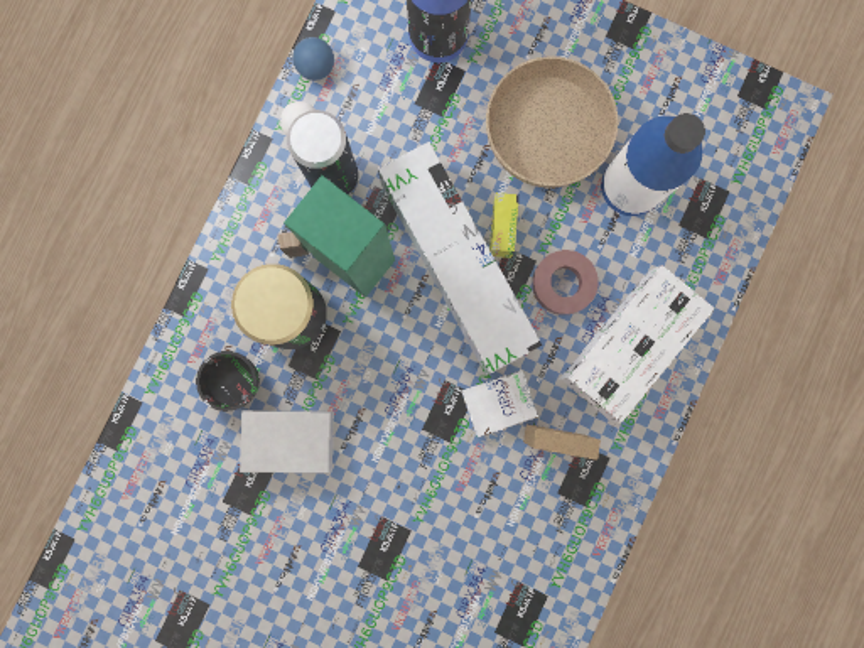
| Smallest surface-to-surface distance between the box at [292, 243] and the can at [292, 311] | 0.021 meters |
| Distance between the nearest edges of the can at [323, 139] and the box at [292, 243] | 0.047 meters |
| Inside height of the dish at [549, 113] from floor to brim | 0.033 meters |
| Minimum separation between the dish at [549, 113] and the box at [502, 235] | 0.017 meters |
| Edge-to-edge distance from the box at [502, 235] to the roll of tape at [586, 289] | 0.028 meters |
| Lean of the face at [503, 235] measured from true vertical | 90° |
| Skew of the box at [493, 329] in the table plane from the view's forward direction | 30° |
